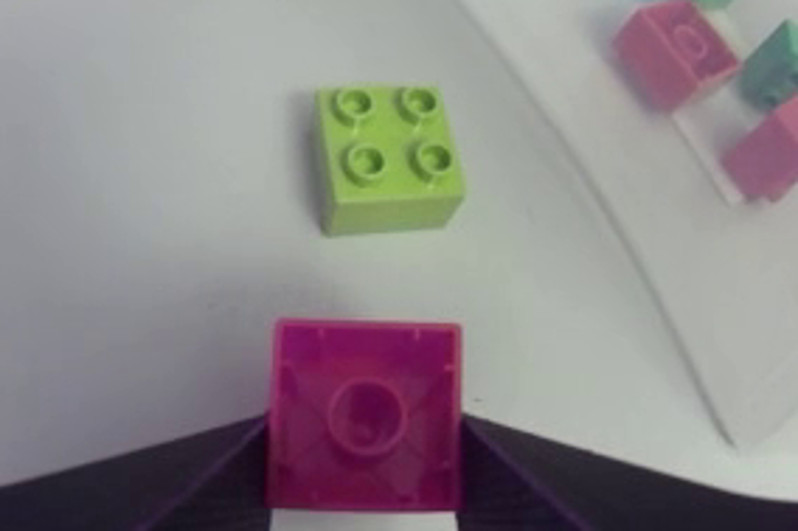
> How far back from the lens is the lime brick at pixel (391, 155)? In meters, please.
roughly 0.146m
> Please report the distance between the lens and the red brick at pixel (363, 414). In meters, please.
roughly 0.104m
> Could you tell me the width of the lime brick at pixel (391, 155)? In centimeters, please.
roughly 3.1cm
